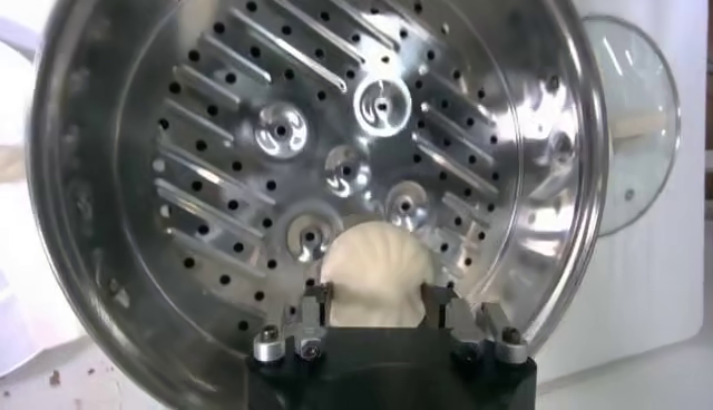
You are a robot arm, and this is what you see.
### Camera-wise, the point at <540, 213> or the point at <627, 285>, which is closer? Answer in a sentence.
The point at <540, 213> is closest.

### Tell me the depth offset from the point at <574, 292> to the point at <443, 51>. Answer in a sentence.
The gap is 3.8 cm.

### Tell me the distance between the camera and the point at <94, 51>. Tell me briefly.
16.3 cm or so.

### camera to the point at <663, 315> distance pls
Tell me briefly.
55.6 cm.

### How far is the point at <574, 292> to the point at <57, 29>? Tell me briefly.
Roughly 29.2 cm in a straight line.

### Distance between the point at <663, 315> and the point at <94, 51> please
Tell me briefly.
Close to 74.4 cm.

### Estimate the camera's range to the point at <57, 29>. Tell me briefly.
Roughly 14.3 cm.

